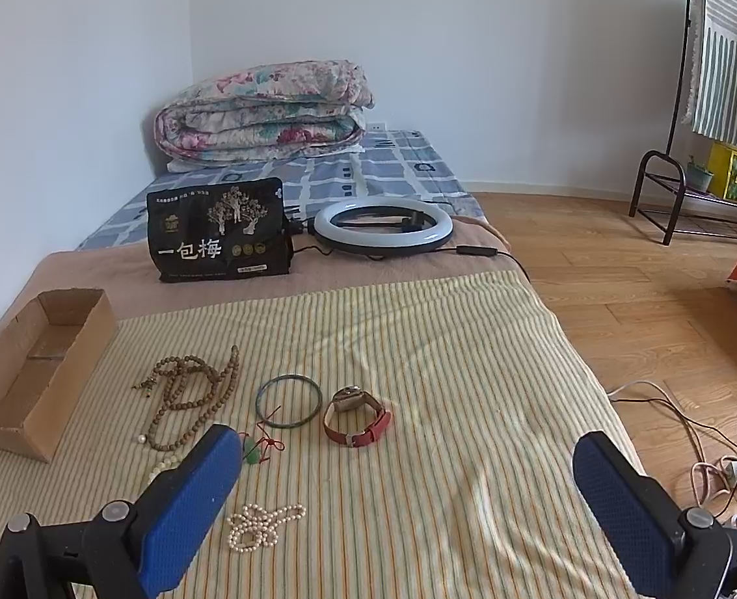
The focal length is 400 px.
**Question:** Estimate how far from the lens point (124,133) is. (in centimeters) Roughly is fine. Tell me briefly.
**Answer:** About 101 cm from the camera.

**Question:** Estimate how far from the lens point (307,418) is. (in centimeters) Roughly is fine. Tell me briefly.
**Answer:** About 38 cm from the camera.

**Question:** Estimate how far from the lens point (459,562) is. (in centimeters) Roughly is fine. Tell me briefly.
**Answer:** About 26 cm from the camera.

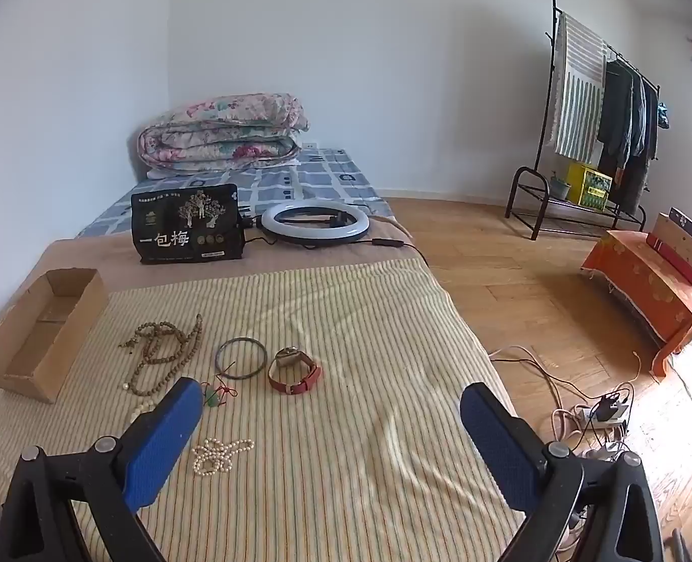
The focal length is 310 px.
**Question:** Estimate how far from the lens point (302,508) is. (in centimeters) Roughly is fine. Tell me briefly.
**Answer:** About 23 cm from the camera.

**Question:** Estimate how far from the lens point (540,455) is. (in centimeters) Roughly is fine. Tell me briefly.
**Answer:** About 6 cm from the camera.

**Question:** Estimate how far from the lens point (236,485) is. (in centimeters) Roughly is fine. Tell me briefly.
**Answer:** About 24 cm from the camera.

